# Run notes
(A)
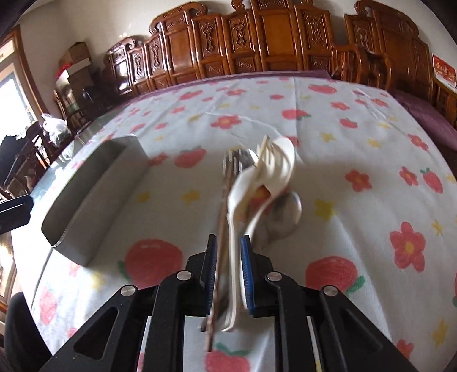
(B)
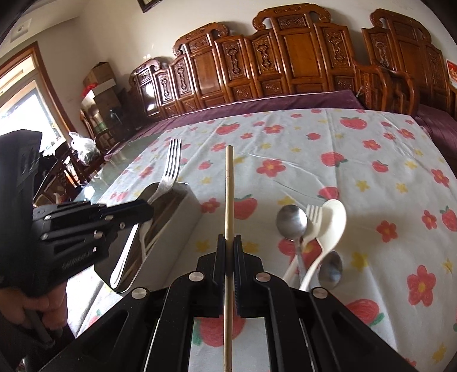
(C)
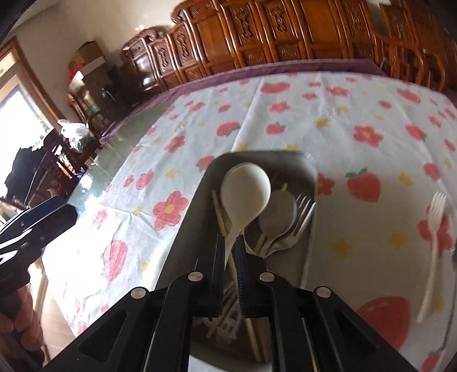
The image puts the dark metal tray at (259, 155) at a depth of 20 cm.
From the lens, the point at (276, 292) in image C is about 7 cm away.
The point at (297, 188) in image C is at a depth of 21 cm.
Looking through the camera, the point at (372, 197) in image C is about 17 cm away.
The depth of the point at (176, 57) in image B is 122 cm.
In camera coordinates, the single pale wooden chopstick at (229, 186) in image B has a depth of 13 cm.
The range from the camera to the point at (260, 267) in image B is 9 cm.
